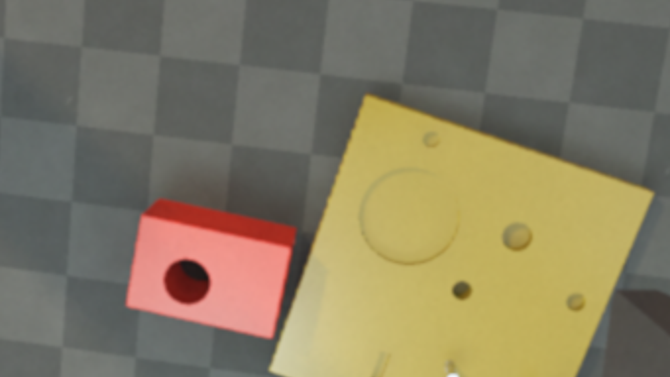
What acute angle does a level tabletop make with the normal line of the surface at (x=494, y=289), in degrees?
Roughly 90°
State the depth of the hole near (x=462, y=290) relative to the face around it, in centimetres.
Roughly 1 cm
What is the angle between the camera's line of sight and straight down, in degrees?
Roughly 12°
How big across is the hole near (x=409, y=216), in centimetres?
Roughly 5 cm
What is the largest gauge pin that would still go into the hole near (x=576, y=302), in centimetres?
Roughly 1 cm
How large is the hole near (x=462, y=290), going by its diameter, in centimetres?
Roughly 1 cm
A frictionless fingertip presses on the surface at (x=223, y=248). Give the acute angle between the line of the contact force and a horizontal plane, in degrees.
Roughly 90°
